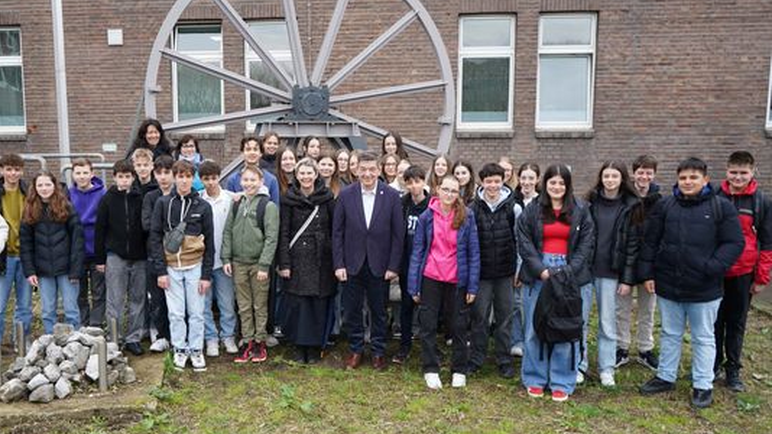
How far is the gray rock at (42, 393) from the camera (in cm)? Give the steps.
Edge pixels: (28, 395), (54, 395)
Actual span ≈ 16.3 cm
Span in the image = 54 - 28 = 26 px
Focal length ≈ 680 px
Distance from the camera = focal length × actual span / span in the image = 680 × 16.3 / 26 = 426.3 cm
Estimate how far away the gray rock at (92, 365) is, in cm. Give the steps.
Edge pixels: (92, 353), (91, 380)
Actual span ≈ 17.6 cm
Span in the image = √((92 - 91)² + (380 - 353)²) = 27 px
Distance from the camera = focal length × actual span / span in the image = 680 × 17.6 / 27 = 443.3 cm
